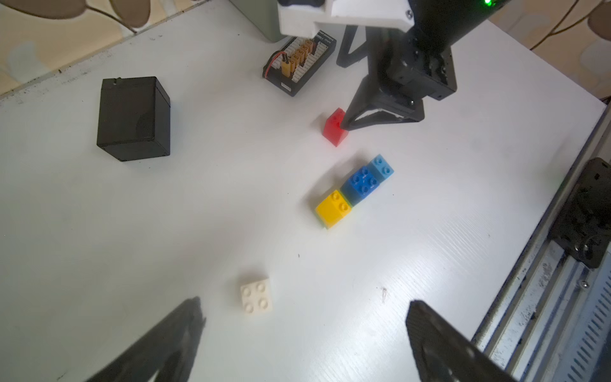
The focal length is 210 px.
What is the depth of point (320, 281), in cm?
28.3
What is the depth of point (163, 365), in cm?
7.3
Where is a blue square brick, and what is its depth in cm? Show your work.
Pixel: (361, 183)
Edges: (350, 176), (366, 195)
Span in pixels = √((366 - 350)² + (195 - 176)²) = 25 px
Physical span ≈ 3.1 cm
Depth = focal length × physical span / span in pixels = 210 × 3.1 / 25 = 26.0 cm
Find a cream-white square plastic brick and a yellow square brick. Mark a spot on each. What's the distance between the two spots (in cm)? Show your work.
Cream-white square plastic brick: at (255, 291), depth ≈ 23.8 cm
Yellow square brick: at (334, 208), depth ≈ 27.2 cm
Gap in the image plane ≈ 12.4 cm
Depth gap = 27.2 - 23.8 = 3.4 cm
Distance = √(gap in the image plane² + depth gap²) = √(12.4² + 3.4²) = 12.9 cm
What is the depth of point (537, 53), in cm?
50.9
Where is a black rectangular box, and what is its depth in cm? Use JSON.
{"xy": [134, 100], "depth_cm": 29.0}
